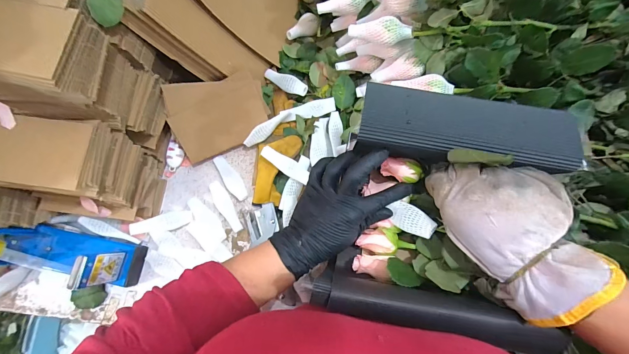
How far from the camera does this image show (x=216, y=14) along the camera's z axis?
16.69 inches

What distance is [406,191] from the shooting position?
1.154 feet

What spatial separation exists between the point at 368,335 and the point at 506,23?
40.4 centimetres

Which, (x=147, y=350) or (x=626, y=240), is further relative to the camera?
(x=626, y=240)

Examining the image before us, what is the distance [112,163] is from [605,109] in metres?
0.641

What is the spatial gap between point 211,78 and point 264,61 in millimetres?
96

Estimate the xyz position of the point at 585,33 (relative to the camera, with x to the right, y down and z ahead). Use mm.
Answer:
(334, -177, 377)

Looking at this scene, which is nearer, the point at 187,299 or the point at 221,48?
the point at 187,299

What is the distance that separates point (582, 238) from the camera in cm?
35.5

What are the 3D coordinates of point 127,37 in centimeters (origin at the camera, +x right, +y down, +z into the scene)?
(-22.8, -17.0, 37.3)

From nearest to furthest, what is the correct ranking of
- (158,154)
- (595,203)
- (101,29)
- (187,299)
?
(187,299)
(101,29)
(595,203)
(158,154)

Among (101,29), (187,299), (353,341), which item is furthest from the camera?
(101,29)

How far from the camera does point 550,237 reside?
260mm

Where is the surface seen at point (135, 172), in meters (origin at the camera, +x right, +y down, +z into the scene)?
(-0.248, -0.006, 0.423)

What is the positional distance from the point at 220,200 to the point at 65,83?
25.1cm

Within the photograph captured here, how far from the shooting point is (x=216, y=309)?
0.916ft

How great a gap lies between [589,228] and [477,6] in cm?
30.8

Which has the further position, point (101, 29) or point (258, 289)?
point (101, 29)

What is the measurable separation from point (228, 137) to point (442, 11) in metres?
0.348

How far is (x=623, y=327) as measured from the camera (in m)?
0.234

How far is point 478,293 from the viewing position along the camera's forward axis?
316 mm

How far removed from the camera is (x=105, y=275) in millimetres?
420

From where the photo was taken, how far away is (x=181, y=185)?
51.6 cm
